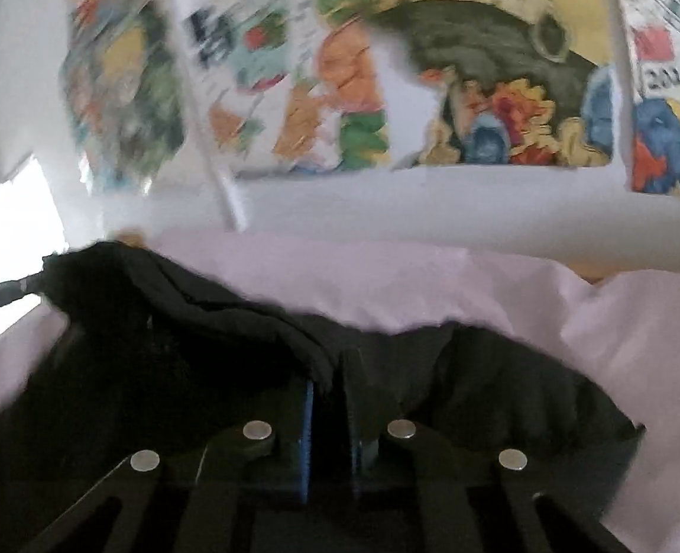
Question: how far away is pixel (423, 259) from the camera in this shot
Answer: 14.9 inches

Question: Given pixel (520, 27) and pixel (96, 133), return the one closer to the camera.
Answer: pixel (520, 27)

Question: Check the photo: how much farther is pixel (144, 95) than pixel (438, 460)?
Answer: 18.2 inches

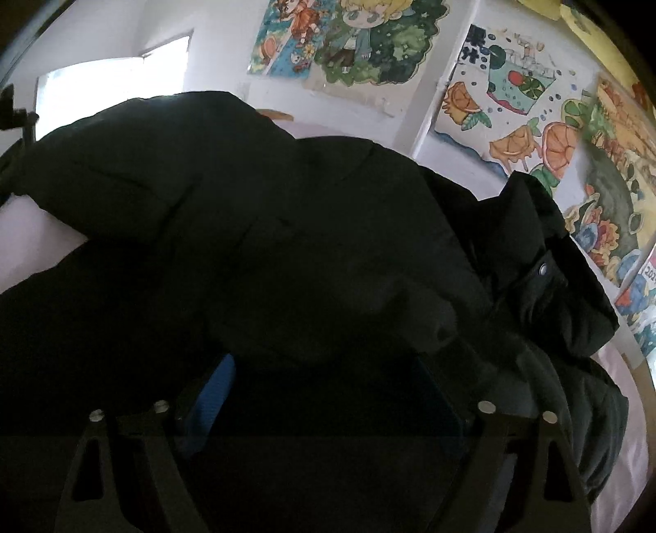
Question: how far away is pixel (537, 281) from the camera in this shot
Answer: 7.2 inches

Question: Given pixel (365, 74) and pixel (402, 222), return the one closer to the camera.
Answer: pixel (402, 222)

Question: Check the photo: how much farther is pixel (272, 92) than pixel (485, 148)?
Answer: 7.4 inches

